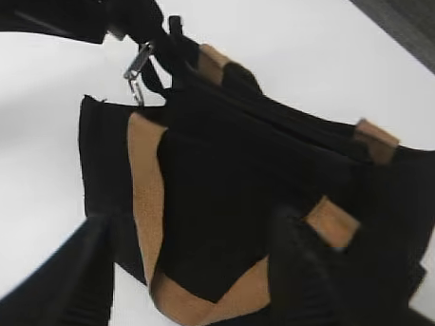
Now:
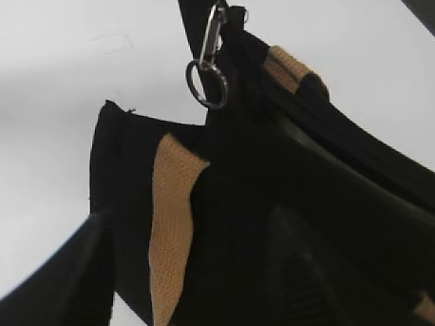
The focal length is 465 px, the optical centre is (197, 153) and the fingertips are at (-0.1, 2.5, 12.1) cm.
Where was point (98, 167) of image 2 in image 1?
[85, 148]
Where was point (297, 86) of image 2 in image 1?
[221, 73]
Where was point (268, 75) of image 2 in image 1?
[192, 72]
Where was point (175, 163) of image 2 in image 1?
[142, 132]
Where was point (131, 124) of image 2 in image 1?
[105, 110]
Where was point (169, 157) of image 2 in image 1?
[137, 128]
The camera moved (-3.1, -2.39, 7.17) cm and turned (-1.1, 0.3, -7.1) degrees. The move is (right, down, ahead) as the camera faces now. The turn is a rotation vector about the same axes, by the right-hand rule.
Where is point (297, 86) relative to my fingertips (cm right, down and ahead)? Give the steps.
Same point in image 1: (221, 73)
Lens distortion: small
Without the rotation = (221, 73) rotated by (1.1, -0.3, 7.1) degrees = (229, 67)
Disparity in x = 229 − 297 = -68 px
Pixels from centre = 229 − 197 = 32 px
Depth = (focal length × move right − pixels from centre × move ahead) ÷ disparity = (465 × (-3.1) − 32 × 7.17) ÷ (-68) = (-1441.5 − 229.44) ÷ (-68) = -1670.94 ÷ (-68) = 24.6 cm
Right of the camera = (x − centre x) × depth ÷ focal length = (297 − 197) × 24.6 ÷ 465 = 5.3 cm
Down from the camera = (y − centre y) × depth ÷ focal length = (86 − 153) × 24.6 ÷ 465 = -3.5 cm
From the fingertips = (right, down, depth) − fingertips = (5.3, -3.5, 24.6) − (-0.1, 2.5, 12.1) = (5.4, -6.0, 12.5) cm
Is that point where the fingertips would close? no
